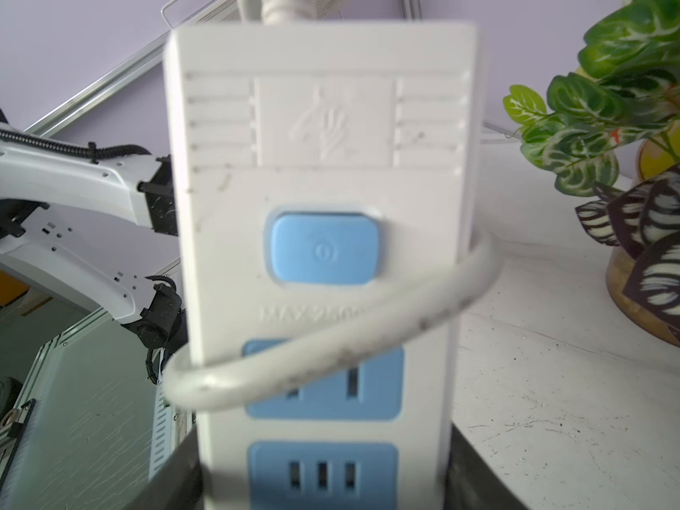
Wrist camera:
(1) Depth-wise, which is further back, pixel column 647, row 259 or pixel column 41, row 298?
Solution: Pixel column 41, row 298.
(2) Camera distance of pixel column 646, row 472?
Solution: ~280 mm.
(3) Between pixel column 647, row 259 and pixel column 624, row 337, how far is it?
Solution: ~245 mm.
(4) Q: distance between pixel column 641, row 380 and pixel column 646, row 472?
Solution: ~79 mm.
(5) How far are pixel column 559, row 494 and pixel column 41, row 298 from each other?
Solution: ~1580 mm.
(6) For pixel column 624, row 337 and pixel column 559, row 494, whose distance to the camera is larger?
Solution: Pixel column 624, row 337.
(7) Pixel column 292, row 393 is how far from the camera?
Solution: ~61 mm.
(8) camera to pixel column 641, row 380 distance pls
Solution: ~316 mm.
